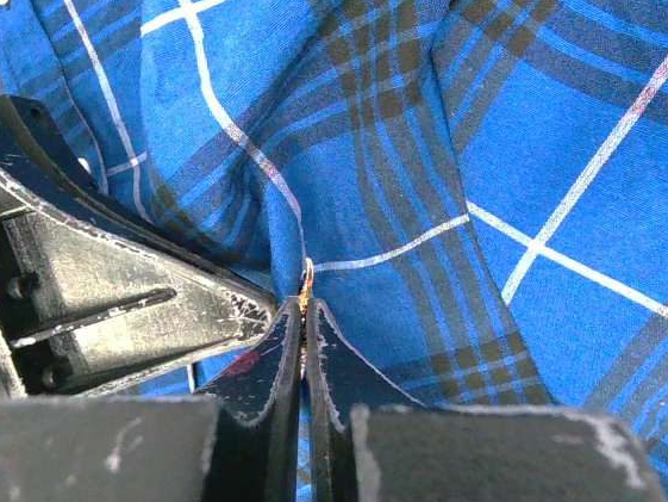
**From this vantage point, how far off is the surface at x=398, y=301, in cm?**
17.0 cm or so.

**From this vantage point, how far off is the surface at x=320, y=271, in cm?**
17.1 cm or so.

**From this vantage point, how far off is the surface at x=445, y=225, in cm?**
15.7 cm or so.

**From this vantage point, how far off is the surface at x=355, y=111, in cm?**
14.3 cm or so.

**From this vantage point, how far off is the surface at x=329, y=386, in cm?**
8.2 cm or so.

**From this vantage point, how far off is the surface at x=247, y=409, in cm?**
6.9 cm or so.

